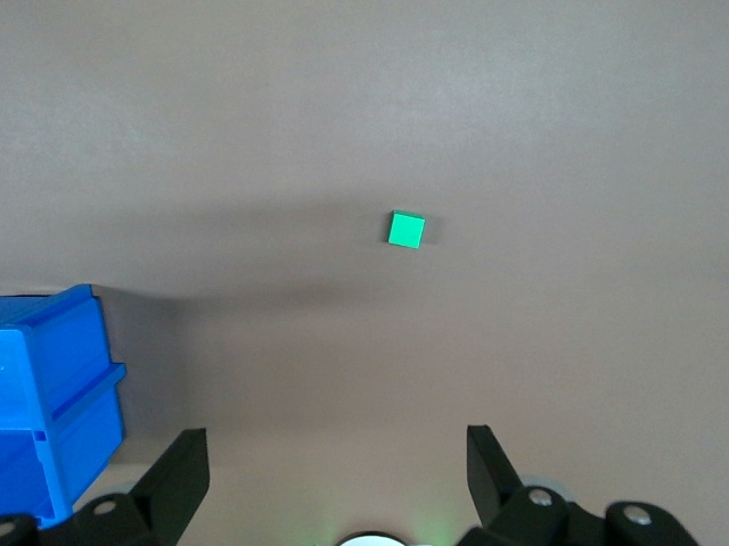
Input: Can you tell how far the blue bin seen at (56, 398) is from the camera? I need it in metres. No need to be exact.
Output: about 0.50m
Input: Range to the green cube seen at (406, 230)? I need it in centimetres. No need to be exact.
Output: about 51cm
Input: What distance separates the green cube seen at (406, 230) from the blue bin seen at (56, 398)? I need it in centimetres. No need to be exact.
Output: about 44cm
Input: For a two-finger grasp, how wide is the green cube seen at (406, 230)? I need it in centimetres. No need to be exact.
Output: about 4cm
